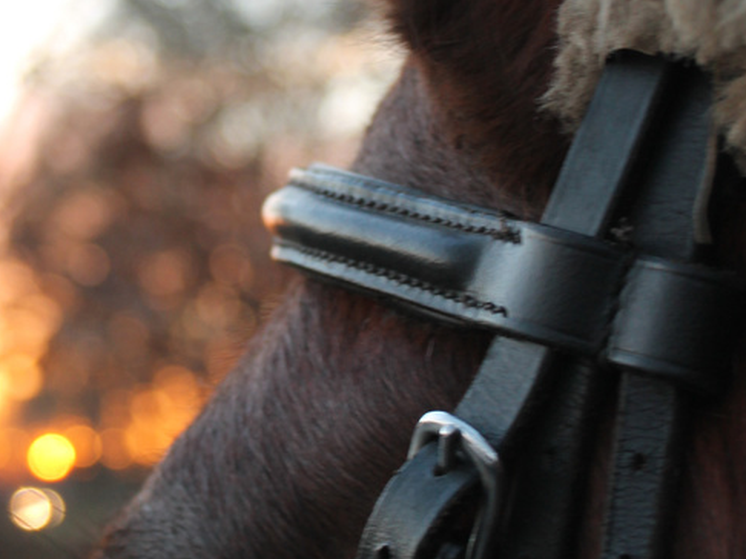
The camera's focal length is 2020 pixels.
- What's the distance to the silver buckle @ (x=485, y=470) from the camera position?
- Around 0.433 meters.
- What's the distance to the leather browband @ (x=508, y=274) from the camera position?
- Around 0.444 meters.
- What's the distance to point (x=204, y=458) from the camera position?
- Around 0.505 meters.
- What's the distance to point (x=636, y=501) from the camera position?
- Around 0.423 meters.
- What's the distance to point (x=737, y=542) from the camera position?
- Around 0.419 meters.
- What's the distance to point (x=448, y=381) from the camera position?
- Around 0.461 meters.
